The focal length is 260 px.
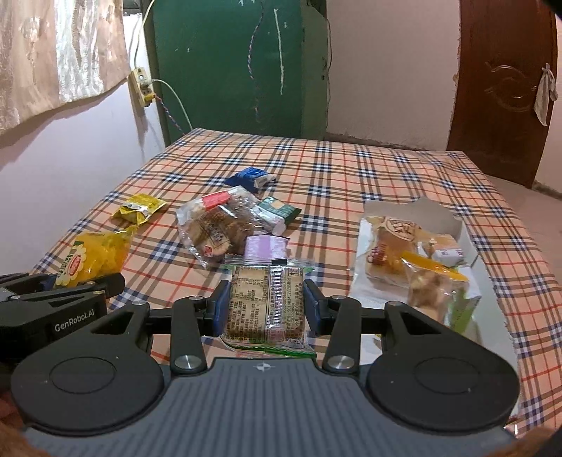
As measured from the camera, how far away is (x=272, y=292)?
129 mm

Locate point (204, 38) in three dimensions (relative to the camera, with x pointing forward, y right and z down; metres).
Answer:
(0.735, -0.216, -0.645)

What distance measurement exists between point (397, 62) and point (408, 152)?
3.389ft

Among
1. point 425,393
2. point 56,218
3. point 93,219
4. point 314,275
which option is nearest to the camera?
point 425,393

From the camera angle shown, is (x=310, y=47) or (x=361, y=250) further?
(x=310, y=47)

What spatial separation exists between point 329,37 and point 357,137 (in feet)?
2.228

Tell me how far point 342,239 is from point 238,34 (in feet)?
2.480

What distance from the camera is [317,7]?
41.71 inches

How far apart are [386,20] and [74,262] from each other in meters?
1.708

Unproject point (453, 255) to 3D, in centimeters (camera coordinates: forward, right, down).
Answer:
(28.0, 25.1, 4.6)

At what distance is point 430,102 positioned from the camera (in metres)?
1.267

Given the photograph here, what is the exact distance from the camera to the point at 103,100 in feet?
2.283

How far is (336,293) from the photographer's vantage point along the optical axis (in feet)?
0.921

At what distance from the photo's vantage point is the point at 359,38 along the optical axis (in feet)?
3.834

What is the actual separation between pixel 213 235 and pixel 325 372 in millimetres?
292

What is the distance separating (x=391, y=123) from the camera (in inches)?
56.73

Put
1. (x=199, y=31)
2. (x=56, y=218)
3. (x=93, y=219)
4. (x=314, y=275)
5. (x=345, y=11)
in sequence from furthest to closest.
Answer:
(x=345, y=11) > (x=199, y=31) > (x=56, y=218) > (x=93, y=219) > (x=314, y=275)

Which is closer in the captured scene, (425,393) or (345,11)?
(425,393)

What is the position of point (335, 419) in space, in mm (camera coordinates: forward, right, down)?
(38, 13, 38)

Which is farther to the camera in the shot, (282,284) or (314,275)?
(314,275)

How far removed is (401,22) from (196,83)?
4.057ft

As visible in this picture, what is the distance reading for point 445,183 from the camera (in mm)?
474

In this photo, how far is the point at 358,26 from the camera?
3.678 ft
